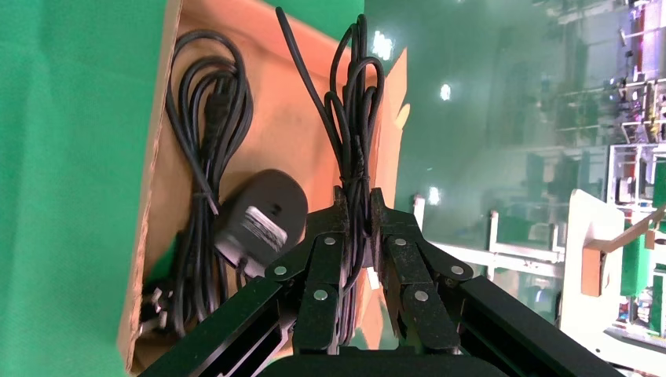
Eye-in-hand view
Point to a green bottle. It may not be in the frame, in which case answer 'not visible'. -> not visible
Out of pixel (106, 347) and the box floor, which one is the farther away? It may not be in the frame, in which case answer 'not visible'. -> box floor
